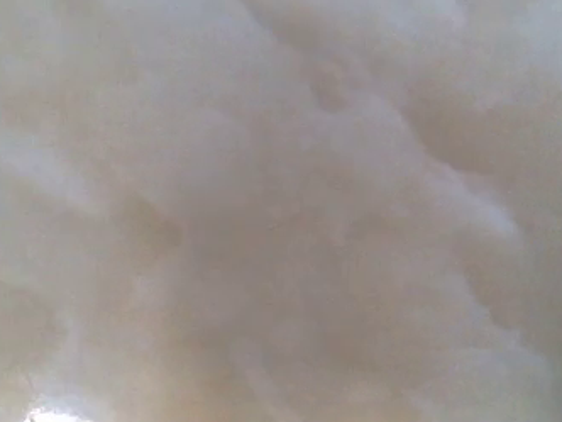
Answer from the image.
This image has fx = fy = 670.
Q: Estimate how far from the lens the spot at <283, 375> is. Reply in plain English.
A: Measured from the camera, the spot at <283, 375> is 11 cm away.
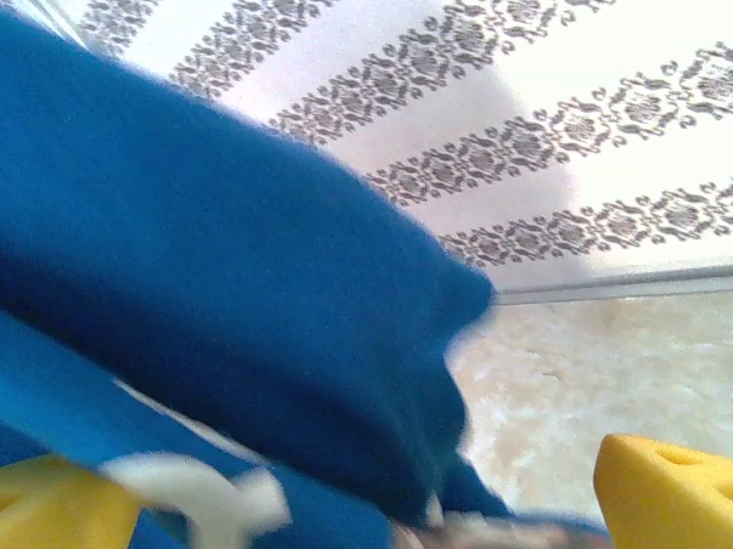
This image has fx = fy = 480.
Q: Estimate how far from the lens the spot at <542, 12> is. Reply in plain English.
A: Measured from the camera, the spot at <542, 12> is 43 cm away.
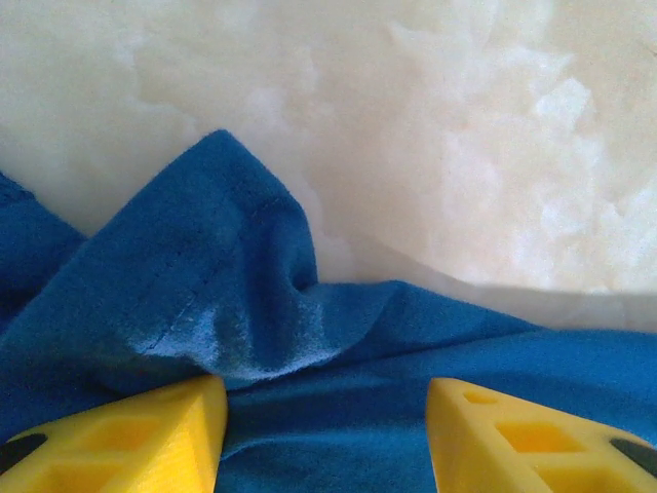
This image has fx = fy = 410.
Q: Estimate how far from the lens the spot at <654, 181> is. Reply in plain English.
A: Measured from the camera, the spot at <654, 181> is 14 cm away.
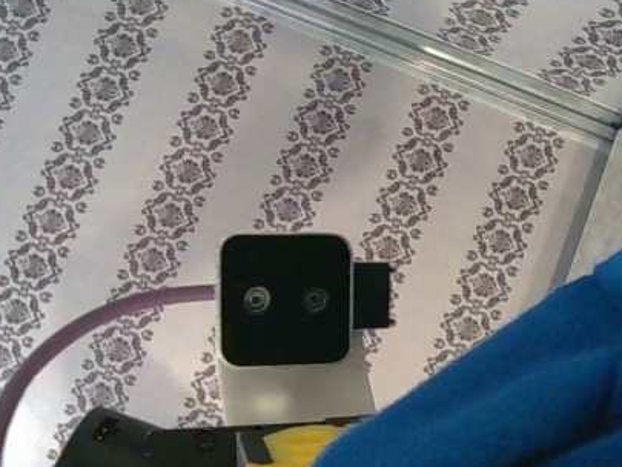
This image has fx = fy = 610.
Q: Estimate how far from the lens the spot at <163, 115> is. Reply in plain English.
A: Measured from the camera, the spot at <163, 115> is 78 cm away.
